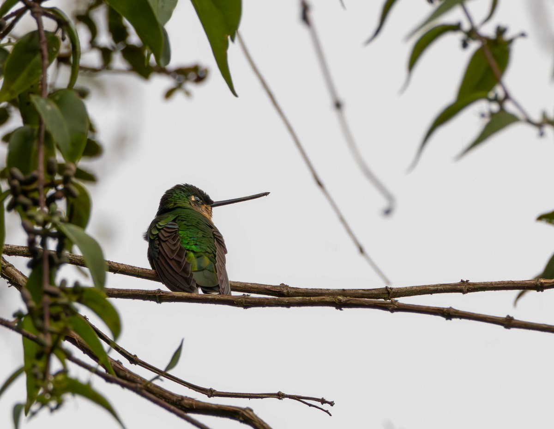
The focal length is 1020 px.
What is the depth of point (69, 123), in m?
0.464
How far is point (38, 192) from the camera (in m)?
0.445
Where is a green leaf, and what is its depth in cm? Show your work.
Location: (73, 41)
Endpoints: (60, 9), (72, 88)
Apparent size = √((72 - 60)² + (88 - 9)²) = 80 px
True size ≈ 3.8 cm
Depth = focal length × true size / apparent size = 1020 × 3.8 / 80 = 48.5 cm
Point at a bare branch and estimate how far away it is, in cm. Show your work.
Location: (310, 163)
Endpoints: (236, 34), (385, 283)
Apparent size = √((385 - 236)² + (283 - 34)²) = 290 px
True size ≈ 13.0 cm
Depth = focal length × true size / apparent size = 1020 × 13.0 / 290 = 45.7 cm
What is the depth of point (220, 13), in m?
0.513
